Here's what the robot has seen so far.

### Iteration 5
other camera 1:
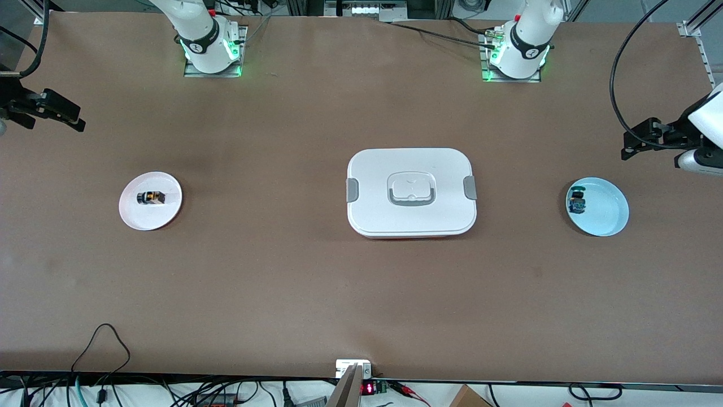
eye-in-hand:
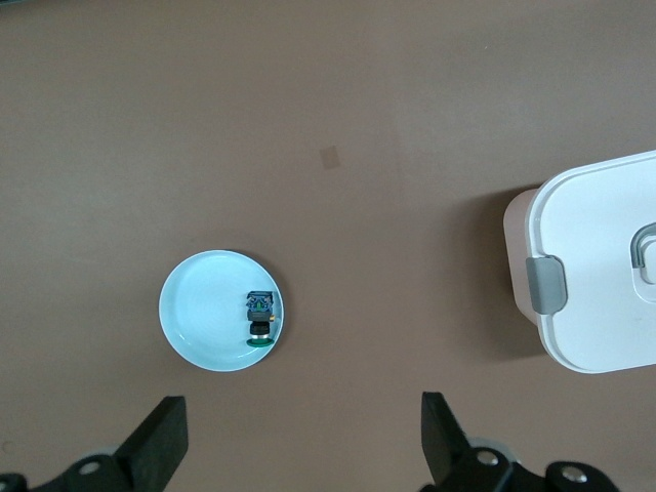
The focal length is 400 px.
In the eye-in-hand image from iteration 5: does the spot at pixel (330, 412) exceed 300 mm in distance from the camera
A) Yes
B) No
A) Yes

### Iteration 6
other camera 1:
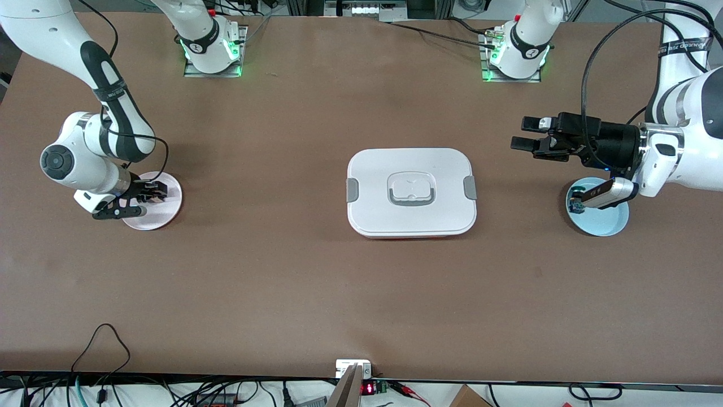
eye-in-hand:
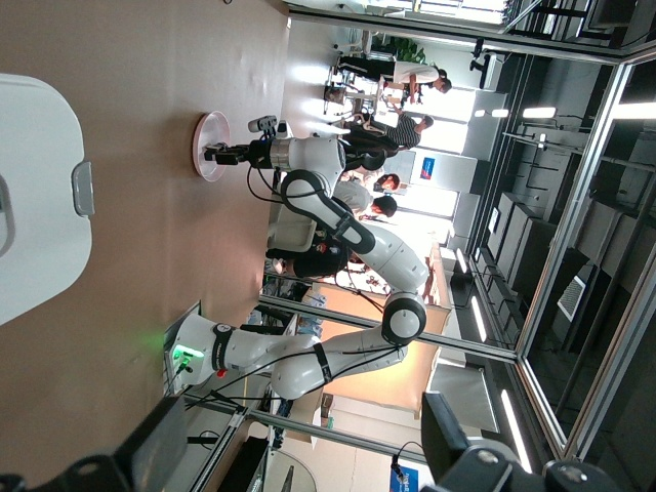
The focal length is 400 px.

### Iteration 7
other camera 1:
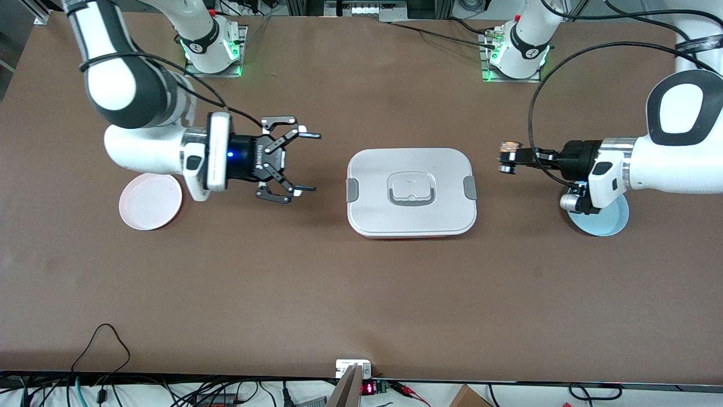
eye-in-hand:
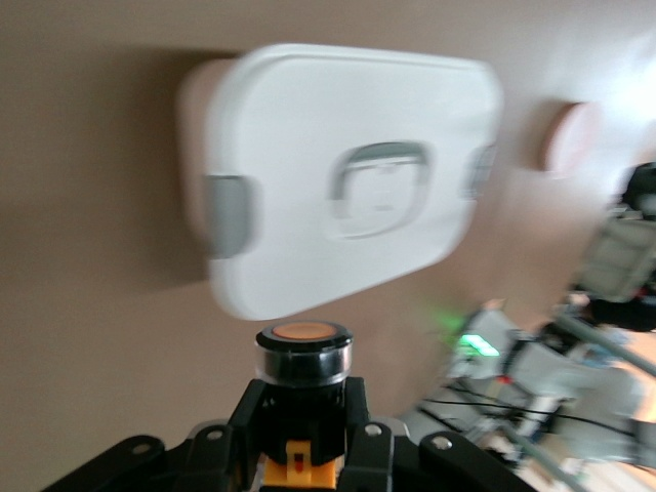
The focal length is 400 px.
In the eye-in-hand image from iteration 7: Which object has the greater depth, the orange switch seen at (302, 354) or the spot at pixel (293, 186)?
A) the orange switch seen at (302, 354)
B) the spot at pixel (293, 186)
B) the spot at pixel (293, 186)
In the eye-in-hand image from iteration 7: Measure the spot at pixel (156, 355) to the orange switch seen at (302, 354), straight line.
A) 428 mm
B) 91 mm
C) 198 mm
A) 428 mm
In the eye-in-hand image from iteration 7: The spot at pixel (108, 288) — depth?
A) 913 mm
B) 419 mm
B) 419 mm
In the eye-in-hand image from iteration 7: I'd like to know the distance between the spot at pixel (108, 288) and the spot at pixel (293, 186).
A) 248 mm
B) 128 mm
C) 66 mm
A) 248 mm
